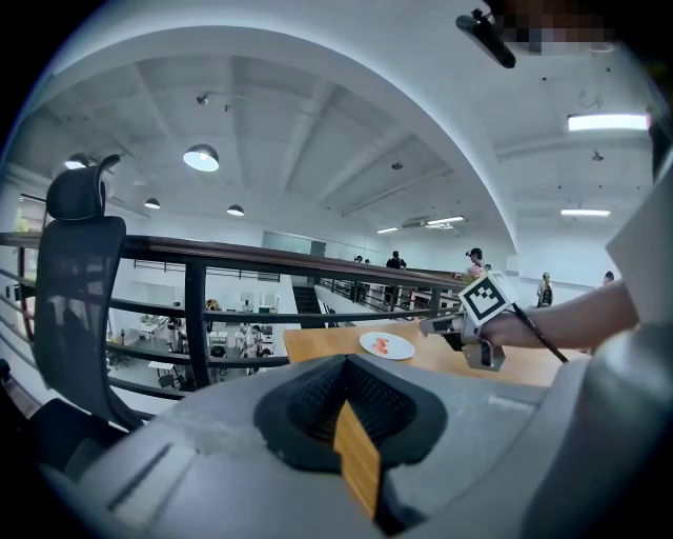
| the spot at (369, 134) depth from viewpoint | 240 centimetres. |
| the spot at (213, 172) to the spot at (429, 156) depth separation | 115 centimetres. |
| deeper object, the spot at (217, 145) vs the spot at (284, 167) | The spot at (284, 167). |
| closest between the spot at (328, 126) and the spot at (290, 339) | The spot at (290, 339). |
